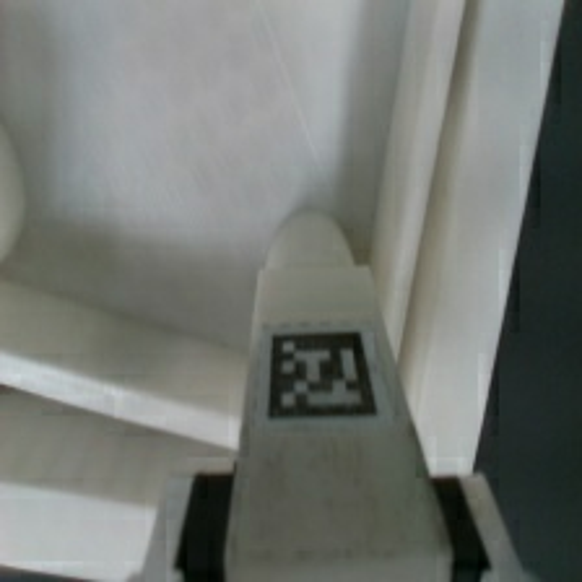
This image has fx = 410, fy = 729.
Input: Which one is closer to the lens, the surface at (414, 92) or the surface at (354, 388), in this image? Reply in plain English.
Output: The surface at (354, 388), it seems.
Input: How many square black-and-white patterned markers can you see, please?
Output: Just one.
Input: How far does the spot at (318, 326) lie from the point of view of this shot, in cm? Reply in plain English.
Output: 9.1 centimeters.
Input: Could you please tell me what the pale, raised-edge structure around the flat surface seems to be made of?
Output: It seems to be made of a smooth, pale plastic or painted material.
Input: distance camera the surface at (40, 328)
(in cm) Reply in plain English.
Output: I'd say 13.5 centimeters.
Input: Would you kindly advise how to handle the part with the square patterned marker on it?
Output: Please hold it by its sides and avoid covering, scratching or peeling the marker.
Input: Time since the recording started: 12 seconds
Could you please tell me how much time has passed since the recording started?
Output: 12 seconds.
